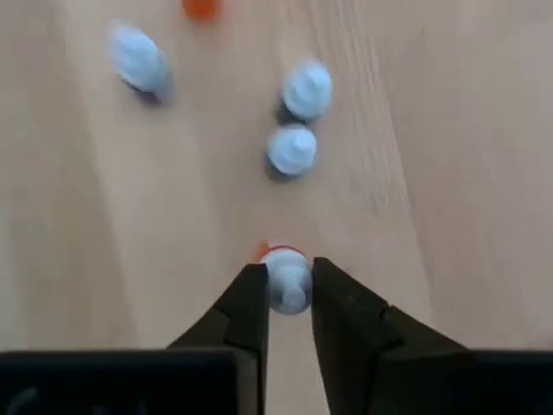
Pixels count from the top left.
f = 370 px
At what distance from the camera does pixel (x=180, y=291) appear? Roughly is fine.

0.17 metres or so.

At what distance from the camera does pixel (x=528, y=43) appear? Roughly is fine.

0.19 metres or so.

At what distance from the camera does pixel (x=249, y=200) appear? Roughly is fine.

0.17 metres or so.

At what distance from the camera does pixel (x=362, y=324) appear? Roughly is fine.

0.07 metres or so.

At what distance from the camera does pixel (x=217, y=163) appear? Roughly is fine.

0.17 metres or so.

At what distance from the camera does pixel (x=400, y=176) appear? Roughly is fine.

0.18 metres or so.

